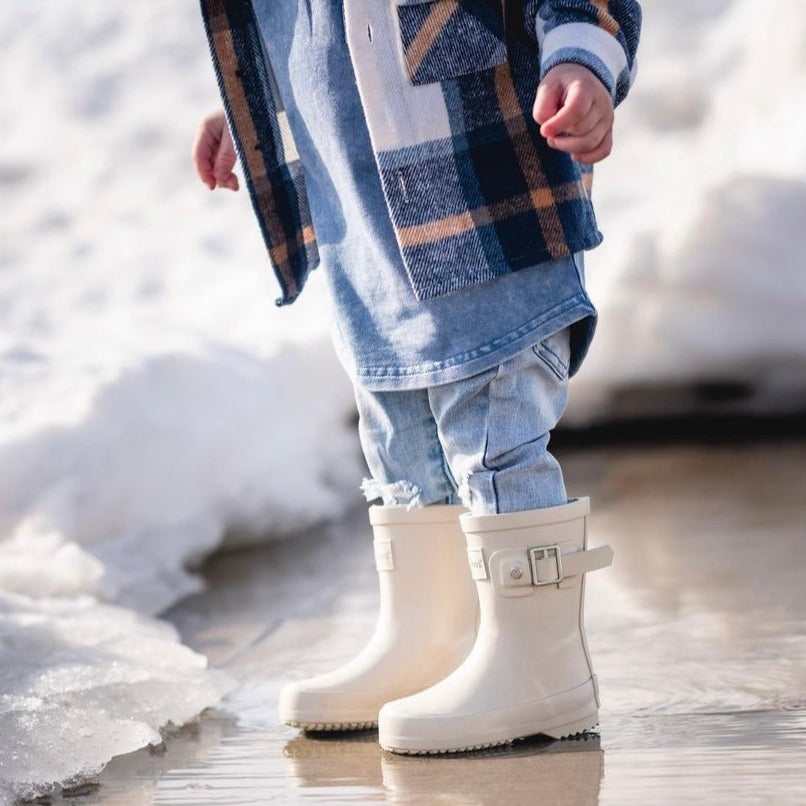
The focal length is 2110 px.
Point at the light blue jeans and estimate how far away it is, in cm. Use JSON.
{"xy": [471, 435], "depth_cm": 156.4}
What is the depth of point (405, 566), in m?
1.67
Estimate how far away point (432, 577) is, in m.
1.67
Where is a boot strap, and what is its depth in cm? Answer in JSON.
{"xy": [536, 565], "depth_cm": 156.2}
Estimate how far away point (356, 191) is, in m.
1.58
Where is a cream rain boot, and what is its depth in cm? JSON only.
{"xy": [513, 640], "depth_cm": 157.4}
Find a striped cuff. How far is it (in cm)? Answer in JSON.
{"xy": [586, 54], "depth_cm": 148.5}
